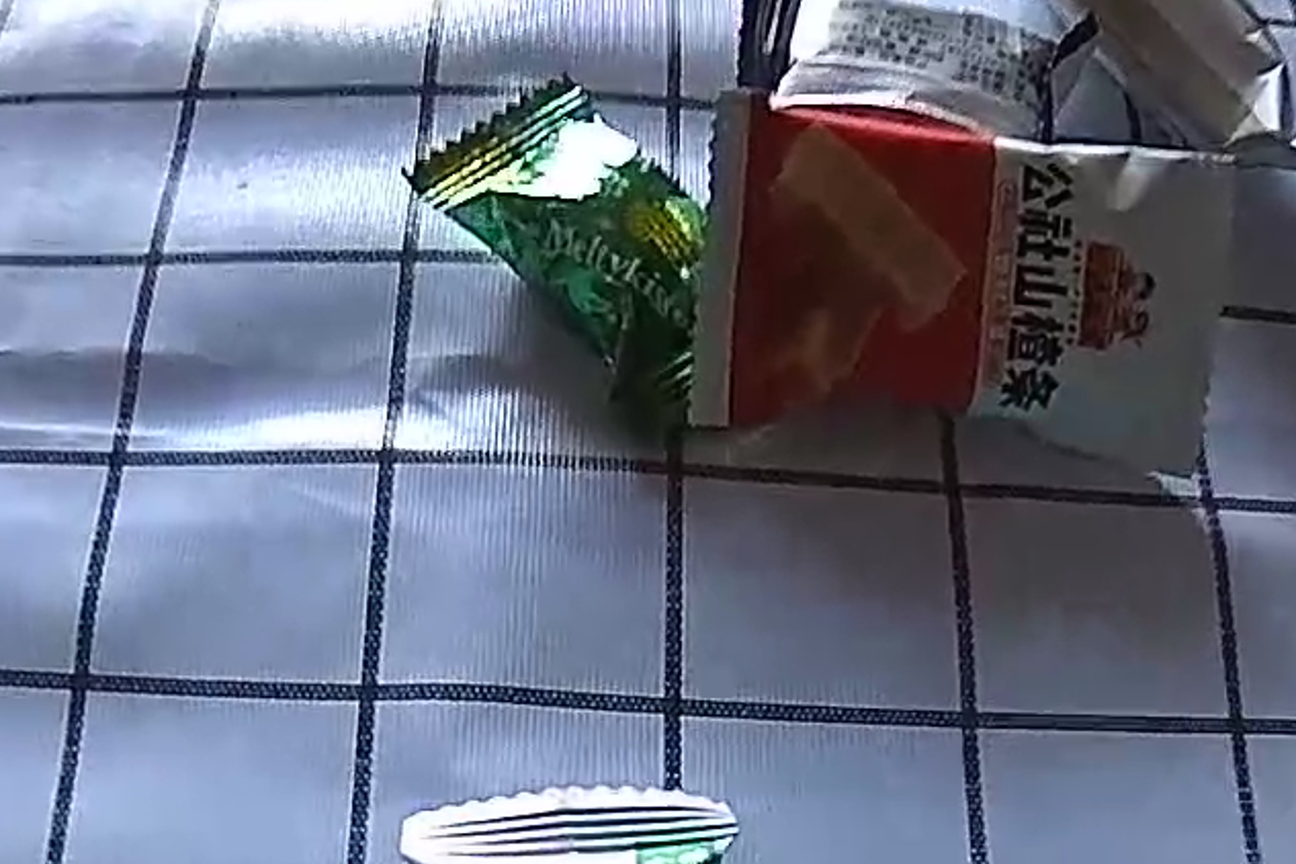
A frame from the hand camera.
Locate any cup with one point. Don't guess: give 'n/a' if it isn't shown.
n/a

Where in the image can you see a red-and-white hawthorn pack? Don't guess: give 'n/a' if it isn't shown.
<951, 269>

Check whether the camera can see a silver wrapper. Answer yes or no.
Yes

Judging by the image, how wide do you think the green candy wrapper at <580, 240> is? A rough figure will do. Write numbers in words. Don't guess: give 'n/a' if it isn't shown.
Three centimetres

